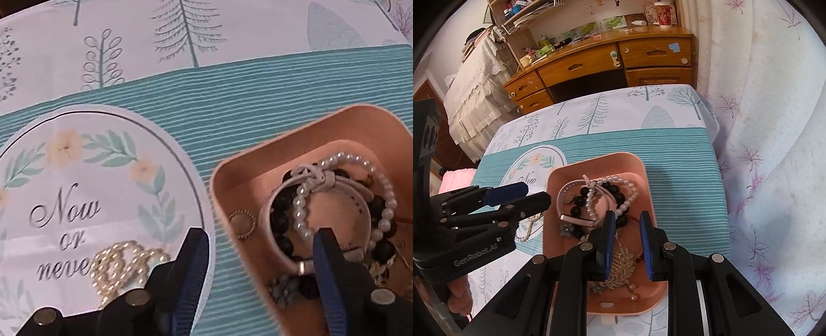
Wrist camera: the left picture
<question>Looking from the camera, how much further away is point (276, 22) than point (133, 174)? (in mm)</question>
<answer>52</answer>
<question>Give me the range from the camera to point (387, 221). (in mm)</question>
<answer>167</answer>
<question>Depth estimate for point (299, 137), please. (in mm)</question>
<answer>184</answer>
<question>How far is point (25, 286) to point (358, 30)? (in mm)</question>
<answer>360</answer>
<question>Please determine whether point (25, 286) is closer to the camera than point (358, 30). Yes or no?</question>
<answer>Yes.</answer>
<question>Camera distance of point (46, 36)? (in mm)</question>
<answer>281</answer>
